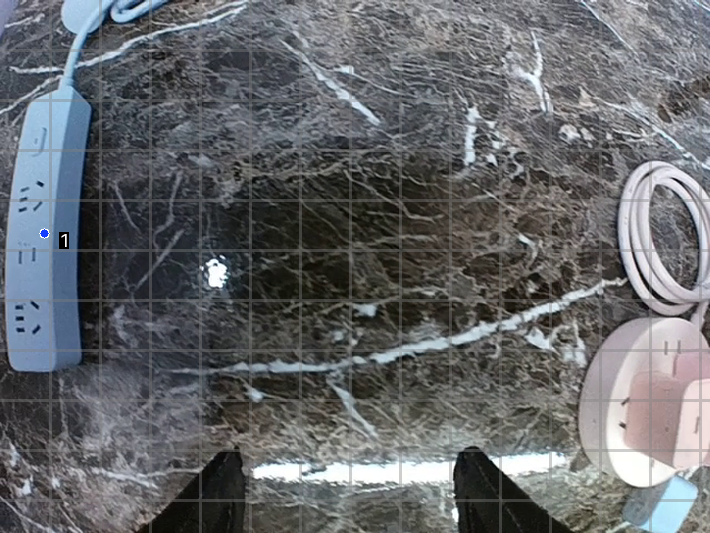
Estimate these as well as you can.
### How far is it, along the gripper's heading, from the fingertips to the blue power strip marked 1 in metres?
0.095

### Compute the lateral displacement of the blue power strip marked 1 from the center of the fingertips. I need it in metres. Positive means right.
-0.170

